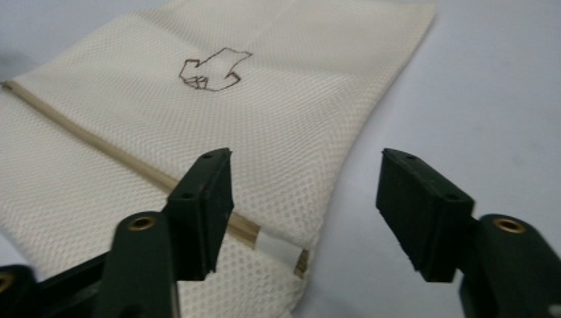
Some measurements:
the spot at (302,16) range from camera:
0.302 metres
the spot at (143,182) range from camera:
0.184 metres
the spot at (90,171) range from camera:
0.193 metres
the spot at (134,13) range from camera:
0.325 metres
the spot at (334,39) range from camera:
0.275 metres
the spot at (253,274) range from camera:
0.141 metres
